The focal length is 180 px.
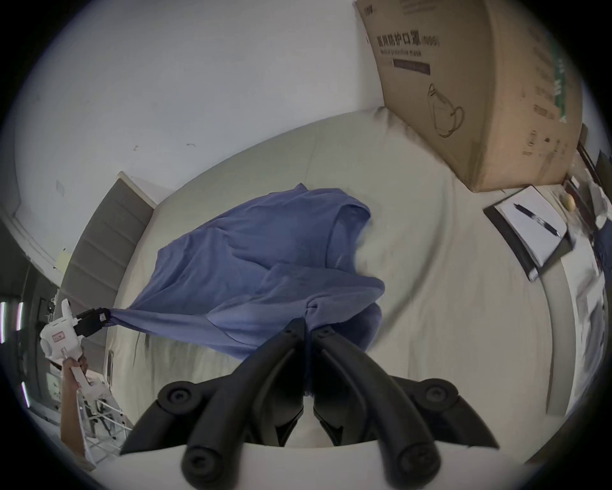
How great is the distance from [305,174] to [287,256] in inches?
9.95

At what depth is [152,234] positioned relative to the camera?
70.2 centimetres

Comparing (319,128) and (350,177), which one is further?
(319,128)

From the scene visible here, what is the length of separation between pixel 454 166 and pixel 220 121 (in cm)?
88.9

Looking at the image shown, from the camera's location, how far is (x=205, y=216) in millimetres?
527

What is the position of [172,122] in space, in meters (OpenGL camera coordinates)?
(-0.648, 0.596, -0.589)

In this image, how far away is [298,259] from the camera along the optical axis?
28.3cm

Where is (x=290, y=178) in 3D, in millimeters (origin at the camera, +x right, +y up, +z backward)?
(-39, 174, -456)

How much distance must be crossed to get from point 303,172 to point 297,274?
304mm

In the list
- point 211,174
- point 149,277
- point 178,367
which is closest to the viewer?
point 178,367

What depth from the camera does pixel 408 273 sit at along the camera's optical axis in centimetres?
23.3

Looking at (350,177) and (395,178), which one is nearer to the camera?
(395,178)

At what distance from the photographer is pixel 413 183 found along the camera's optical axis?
314 mm

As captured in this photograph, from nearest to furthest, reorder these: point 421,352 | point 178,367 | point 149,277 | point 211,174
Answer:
point 421,352 < point 178,367 < point 149,277 < point 211,174

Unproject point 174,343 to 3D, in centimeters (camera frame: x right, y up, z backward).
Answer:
(-30.1, -22.6, -30.5)

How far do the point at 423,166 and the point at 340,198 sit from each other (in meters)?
0.227

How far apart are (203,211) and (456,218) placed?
689mm

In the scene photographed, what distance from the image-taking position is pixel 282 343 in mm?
79

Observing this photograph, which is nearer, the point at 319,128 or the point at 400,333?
the point at 400,333

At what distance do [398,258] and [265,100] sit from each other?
0.773 m

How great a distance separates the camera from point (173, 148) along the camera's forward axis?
2.324 ft

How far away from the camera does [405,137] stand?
1.345 feet

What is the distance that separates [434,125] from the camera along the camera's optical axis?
0.310 meters
